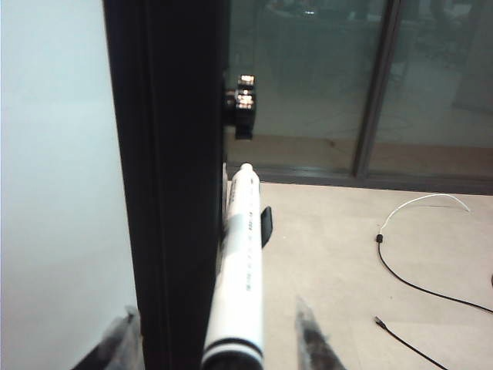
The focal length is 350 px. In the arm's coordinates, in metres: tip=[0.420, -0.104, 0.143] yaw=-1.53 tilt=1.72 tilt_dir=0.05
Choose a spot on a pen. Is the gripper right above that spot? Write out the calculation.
Pen: at (238, 269)
Spot straight below the gripper: (218, 320)
Offset right in the picture ≈ 0.005 m
Offset up in the picture ≈ 0.018 m
Picture right, in the arm's axes = (cos(yaw), sin(yaw)) = (cos(-1.53), sin(-1.53)) = (0.041, -0.999)
Picture up, in the arm's axes = (-sin(yaw), cos(yaw)) = (0.999, 0.041)
Move = offset right × picture right + offset up × picture up = 0.005 × (0.041, -0.999) + 0.018 × (0.999, 0.041) = (0.018, -0.004) m
Goal = tip + move = (0.420, -0.104) + (0.018, -0.004) = (0.438, -0.108) m
Length of the move = √(0.018² + (-0.004)²) = 0.018 m
Lined up (within 0.02 m)? 0.018 < 0.02, so yes
